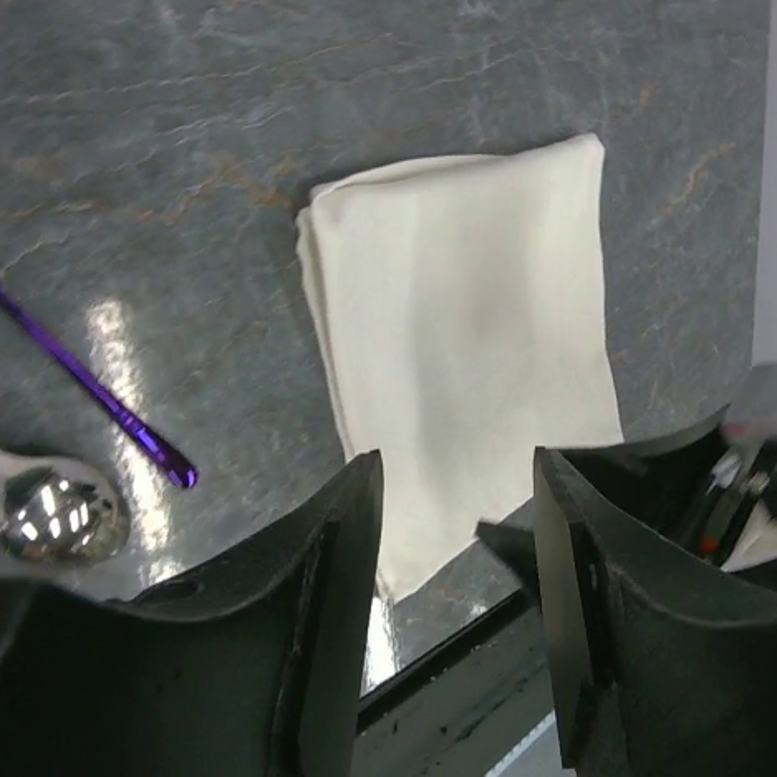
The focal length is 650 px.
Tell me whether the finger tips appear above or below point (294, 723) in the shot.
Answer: In the shot, the finger tips are above point (294, 723).
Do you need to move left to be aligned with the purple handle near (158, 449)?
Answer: yes
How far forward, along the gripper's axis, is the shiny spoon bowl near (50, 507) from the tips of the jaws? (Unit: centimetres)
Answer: It's 4.0 cm.
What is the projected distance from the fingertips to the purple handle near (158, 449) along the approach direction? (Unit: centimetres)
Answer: Close to 7.8 cm.
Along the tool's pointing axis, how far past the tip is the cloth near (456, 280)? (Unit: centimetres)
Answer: Roughly 22.6 cm ahead of the tips.
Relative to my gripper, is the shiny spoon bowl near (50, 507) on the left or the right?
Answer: Left, I think.
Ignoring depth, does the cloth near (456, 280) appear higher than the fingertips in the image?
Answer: Yes.
